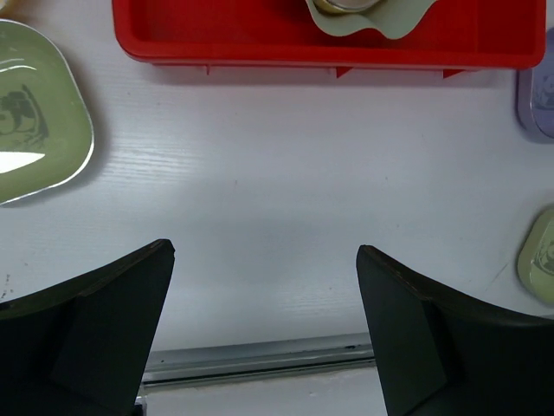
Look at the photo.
**which is nearer, the spot at (328, 260) or the spot at (35, 276)
Answer in JSON.**
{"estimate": "spot at (35, 276)"}

**Checking: how far is the spot at (354, 359) from my camera right now (centimetres)? Answer in JSON.**
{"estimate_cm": 42.9}

**I'd like the distance from the camera to the spot at (453, 180). [centimetres] Answer in JSON.**
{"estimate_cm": 44.1}

**What is the depth value of the spot at (451, 253) (centimetres)? Answer in JSON.**
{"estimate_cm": 45.0}

